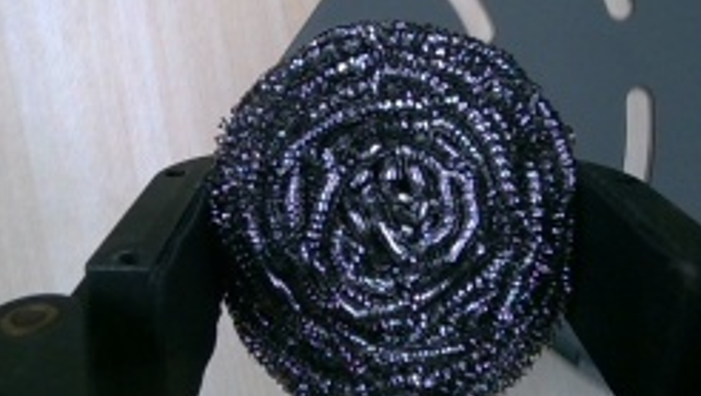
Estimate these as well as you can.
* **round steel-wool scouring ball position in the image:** <394, 226>
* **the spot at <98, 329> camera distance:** 7 centimeters
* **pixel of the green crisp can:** Green crisp can not visible
